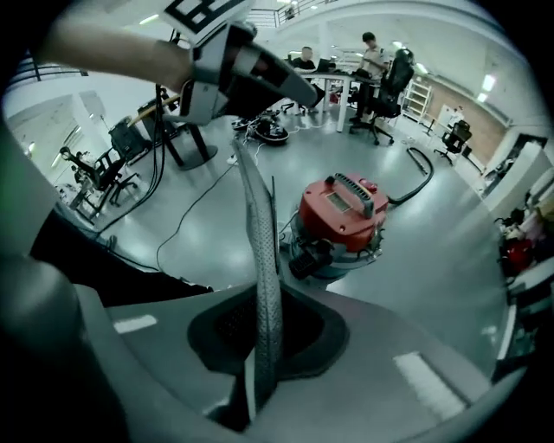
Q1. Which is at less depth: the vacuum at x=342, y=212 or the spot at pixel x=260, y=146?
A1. vacuum at x=342, y=212

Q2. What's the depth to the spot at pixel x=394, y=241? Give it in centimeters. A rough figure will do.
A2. 62

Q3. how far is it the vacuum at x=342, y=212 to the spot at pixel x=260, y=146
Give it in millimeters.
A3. 1323

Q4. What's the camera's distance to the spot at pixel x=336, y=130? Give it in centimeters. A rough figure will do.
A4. 149

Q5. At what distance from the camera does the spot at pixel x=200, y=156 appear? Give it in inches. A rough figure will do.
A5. 53

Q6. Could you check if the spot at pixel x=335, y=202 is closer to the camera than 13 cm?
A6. No

